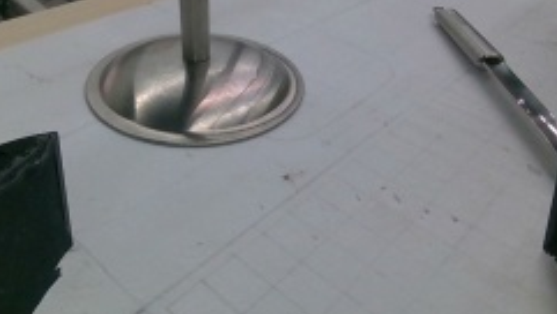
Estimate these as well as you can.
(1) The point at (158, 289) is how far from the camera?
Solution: about 216 millimetres
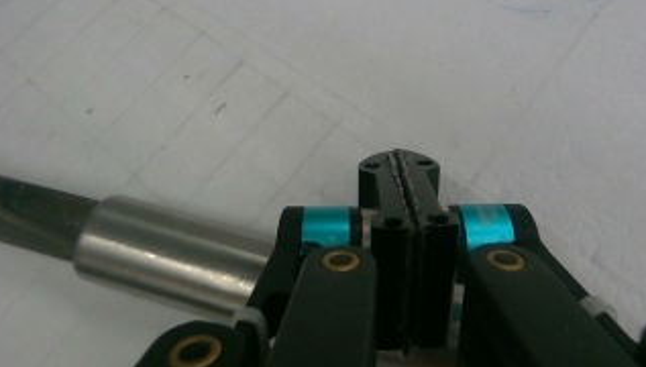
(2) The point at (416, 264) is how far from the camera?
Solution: about 76 millimetres
